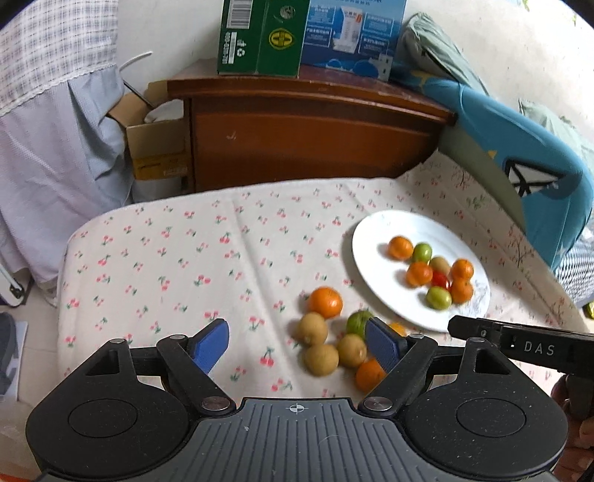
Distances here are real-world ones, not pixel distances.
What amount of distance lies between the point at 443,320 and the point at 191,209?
1.121ft

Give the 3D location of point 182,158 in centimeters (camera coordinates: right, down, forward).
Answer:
(-24.3, -20.6, 52.5)

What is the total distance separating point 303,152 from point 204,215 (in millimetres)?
199

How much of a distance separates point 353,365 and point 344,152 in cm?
35.8

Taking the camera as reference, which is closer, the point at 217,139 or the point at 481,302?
the point at 481,302

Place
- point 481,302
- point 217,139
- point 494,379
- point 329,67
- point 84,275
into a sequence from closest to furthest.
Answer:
point 494,379
point 84,275
point 481,302
point 217,139
point 329,67

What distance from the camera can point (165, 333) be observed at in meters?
0.23

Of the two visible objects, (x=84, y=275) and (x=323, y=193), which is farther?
(x=323, y=193)

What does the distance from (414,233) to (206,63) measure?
51.8 cm

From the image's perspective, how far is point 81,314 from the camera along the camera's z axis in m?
0.22

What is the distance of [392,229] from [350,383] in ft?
0.76

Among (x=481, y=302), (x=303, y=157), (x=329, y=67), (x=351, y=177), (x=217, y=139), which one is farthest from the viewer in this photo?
(x=329, y=67)

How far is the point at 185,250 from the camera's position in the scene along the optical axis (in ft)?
1.00

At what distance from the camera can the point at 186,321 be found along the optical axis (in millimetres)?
243

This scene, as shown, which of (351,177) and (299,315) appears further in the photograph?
(351,177)

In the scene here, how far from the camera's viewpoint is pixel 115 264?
0.888 ft

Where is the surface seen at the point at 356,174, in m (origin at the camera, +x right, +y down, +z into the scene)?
(0.108, -0.152, 0.491)

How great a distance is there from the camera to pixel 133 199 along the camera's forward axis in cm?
54.8

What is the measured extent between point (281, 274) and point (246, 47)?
0.997 ft

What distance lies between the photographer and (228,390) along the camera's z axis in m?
0.20

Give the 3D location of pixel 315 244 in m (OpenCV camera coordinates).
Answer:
(0.021, -0.014, 0.340)

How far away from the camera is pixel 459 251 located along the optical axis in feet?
1.19

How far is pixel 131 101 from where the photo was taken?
1.723 feet
